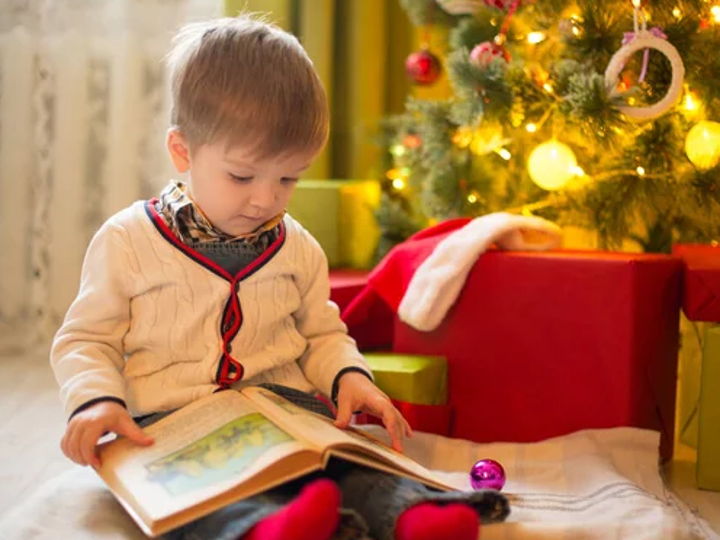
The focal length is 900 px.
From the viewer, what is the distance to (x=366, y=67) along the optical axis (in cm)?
203

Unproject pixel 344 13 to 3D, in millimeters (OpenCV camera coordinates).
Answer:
(-35, -587, 2055)

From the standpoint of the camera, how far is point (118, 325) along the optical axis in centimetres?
109

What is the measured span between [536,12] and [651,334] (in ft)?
2.03

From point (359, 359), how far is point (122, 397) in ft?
1.04

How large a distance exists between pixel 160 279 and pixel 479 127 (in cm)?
72

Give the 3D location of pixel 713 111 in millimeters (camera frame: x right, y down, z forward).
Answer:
(594, -267, 1491)

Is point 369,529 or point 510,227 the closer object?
point 369,529

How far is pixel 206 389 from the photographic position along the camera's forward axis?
3.52 feet

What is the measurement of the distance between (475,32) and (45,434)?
3.43 ft

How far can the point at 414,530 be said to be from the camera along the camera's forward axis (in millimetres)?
863

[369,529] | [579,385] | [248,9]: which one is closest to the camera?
[369,529]

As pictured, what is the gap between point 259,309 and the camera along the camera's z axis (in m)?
1.13

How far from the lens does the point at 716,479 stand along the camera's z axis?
1.27 m

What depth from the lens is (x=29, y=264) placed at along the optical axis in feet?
6.64

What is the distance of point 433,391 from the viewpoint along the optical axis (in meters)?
1.39

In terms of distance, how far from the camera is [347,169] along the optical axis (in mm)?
2072

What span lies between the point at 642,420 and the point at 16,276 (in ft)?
4.60

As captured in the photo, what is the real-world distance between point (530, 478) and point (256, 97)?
62 cm

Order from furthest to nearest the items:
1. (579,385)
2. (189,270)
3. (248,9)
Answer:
(248,9) > (579,385) > (189,270)

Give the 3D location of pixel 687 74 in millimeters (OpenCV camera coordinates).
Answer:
(544, -324, 1475)

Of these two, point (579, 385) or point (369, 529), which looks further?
point (579, 385)

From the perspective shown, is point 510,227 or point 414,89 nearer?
point 510,227
